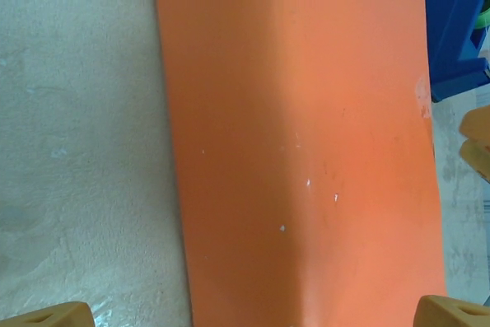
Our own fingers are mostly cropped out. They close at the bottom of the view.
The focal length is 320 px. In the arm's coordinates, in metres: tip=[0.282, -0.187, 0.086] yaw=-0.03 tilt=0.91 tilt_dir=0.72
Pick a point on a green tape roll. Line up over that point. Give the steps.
Green tape roll: at (486, 16)
Where the gripper would land: (142, 283)
Error right in the image ≈ 0.353 m
Error up in the image ≈ 0.267 m
Image right, in the arm's axes = (cos(yaw), sin(yaw)) = (cos(-0.03), sin(-0.03)) = (1.000, -0.030)
Image up, in the arm's axes = (-sin(yaw), cos(yaw)) = (0.030, 1.000)
Move = error right × image right + error up × image up = 0.353 × (1.000, -0.030) + 0.267 × (0.030, 1.000) = (0.361, 0.256) m
Target = tip + move = (0.282, -0.187) + (0.361, 0.256) = (0.643, 0.069) m
Distance to move = √(0.361² + 0.256²) = 0.443 m
Lined up before the move (within 0.02 m)? 0.443 ≥ 0.02, so no
